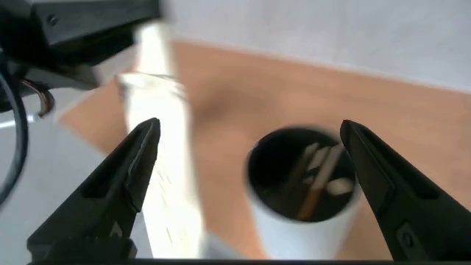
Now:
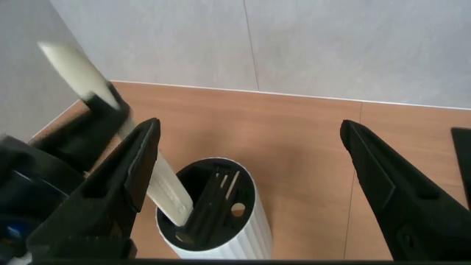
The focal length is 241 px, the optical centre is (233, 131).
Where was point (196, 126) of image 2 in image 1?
[263, 94]
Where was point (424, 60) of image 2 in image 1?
out of view
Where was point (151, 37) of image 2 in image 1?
out of view
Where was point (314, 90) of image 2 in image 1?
[408, 71]
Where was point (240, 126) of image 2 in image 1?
[311, 100]
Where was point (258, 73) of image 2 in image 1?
[343, 43]
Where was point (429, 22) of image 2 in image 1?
out of view
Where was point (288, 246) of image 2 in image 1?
[362, 237]
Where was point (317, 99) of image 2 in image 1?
[409, 81]
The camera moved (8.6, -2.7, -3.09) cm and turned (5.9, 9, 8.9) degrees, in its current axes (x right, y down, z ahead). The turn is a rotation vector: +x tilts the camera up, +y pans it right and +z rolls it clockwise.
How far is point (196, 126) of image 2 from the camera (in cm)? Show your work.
Same point in image 1: (263, 94)
Lens distortion: small
With the camera's turn undone = (263, 94) rotated by (-5.9, -9, -8.9) degrees = (221, 118)
Disparity in x = 221 − 196 = 25 px
Pixels from centre = 221 − 233 = -12 px
Depth = (focal length × move right − pixels from centre × move ahead) / disparity = (241 × 8.6 − (-12) × (-3.09)) / 25 = (2072.6 − 37.08) / 25 = 2035.52 / 25 = 81.4 cm
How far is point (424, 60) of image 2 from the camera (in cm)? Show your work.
Same point in image 1: out of view, so can't triangulate
Depth ≈ 56.7 cm
